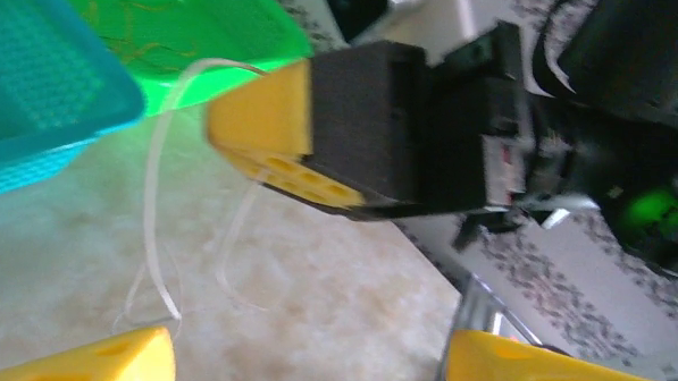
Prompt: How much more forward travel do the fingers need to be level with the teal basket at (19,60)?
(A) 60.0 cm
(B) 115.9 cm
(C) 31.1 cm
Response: (C) 31.1 cm

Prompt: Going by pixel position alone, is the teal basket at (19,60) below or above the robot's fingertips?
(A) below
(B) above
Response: (B) above

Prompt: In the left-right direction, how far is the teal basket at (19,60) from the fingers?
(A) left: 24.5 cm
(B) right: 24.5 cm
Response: (A) left: 24.5 cm

